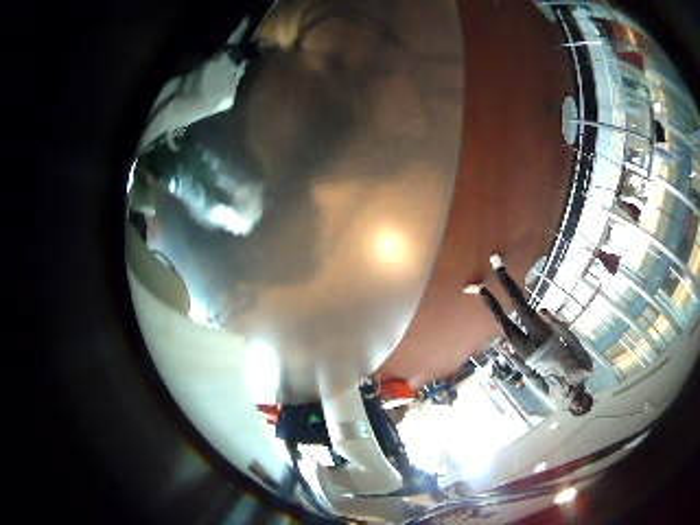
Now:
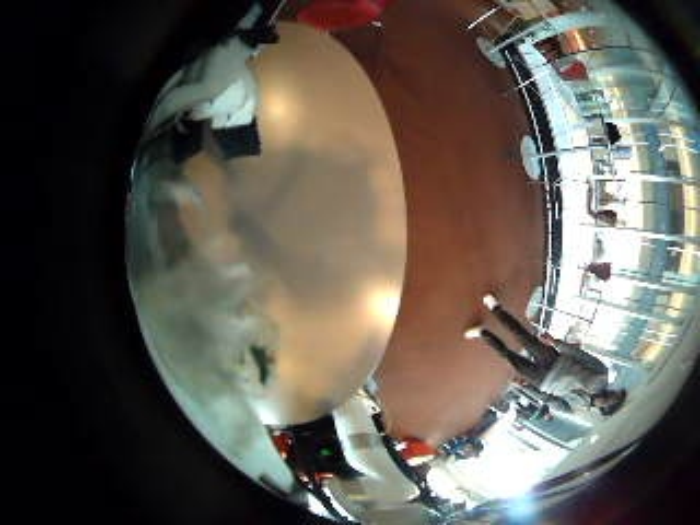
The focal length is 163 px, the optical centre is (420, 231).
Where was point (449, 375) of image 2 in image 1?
[441, 323]
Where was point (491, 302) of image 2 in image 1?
[496, 263]
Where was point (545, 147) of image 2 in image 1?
[586, 114]
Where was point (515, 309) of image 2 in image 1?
[516, 273]
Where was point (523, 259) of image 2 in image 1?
[538, 224]
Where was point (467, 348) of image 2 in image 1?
[462, 301]
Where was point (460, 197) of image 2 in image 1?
[489, 142]
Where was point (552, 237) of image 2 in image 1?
[570, 210]
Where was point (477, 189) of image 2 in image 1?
[510, 136]
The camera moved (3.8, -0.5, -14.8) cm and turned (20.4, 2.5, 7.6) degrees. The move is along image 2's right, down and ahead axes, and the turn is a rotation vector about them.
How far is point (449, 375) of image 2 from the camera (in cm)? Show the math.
Same point in image 1: (441, 323)
Lens distortion: too large to triangulate
Depth by eye ≈ 146.9 cm
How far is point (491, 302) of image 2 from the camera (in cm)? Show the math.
Same point in image 1: (496, 263)
Lens distortion: too large to triangulate
Depth by eye ≈ 150.2 cm
